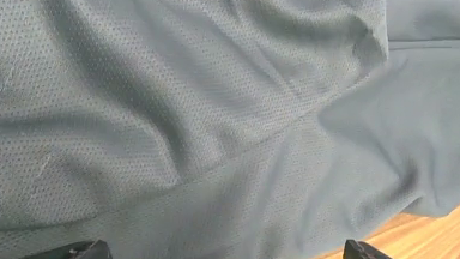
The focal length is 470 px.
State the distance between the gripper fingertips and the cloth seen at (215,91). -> about 6 centimeters
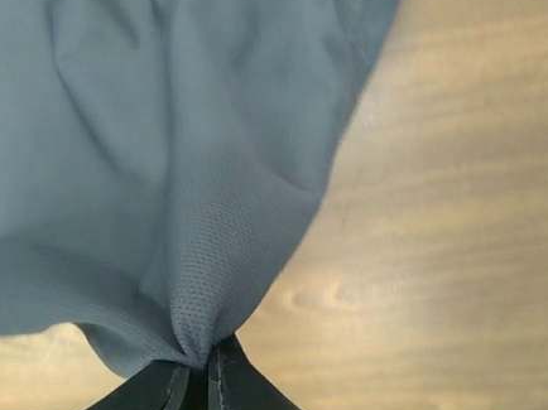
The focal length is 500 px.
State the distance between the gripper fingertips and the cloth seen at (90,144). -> about 16 centimeters
